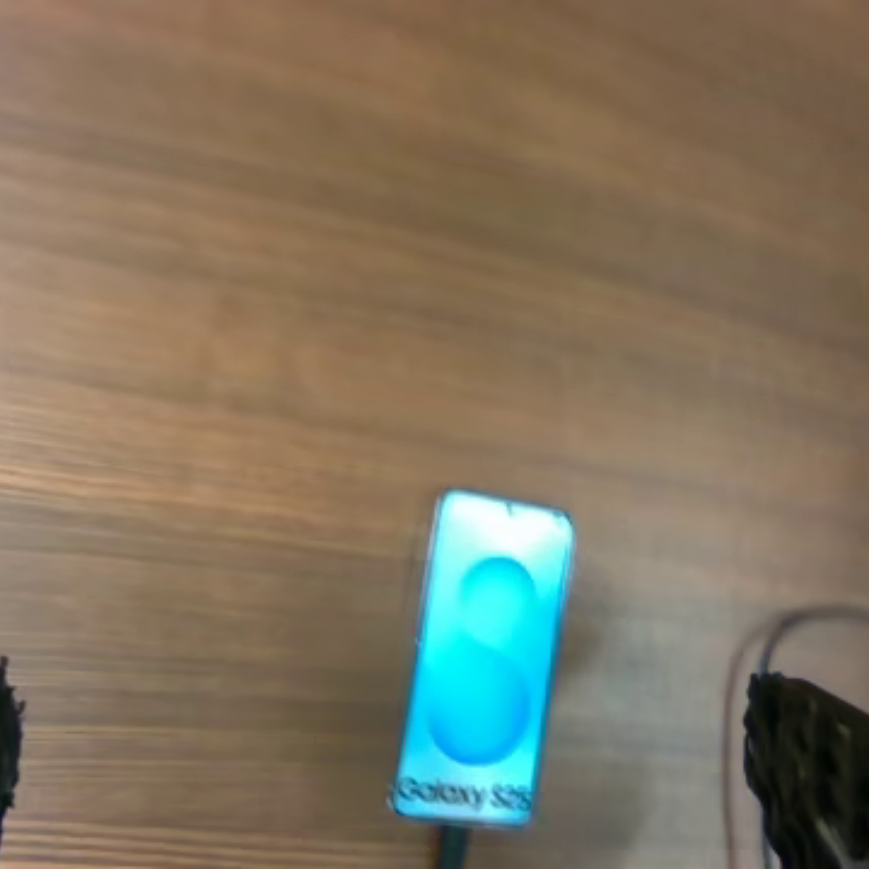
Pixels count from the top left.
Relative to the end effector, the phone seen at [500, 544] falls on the right.
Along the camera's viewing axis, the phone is 36.5 centimeters out.
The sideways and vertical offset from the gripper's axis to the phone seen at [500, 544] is 4.8 centimeters right and 13.3 centimeters down.
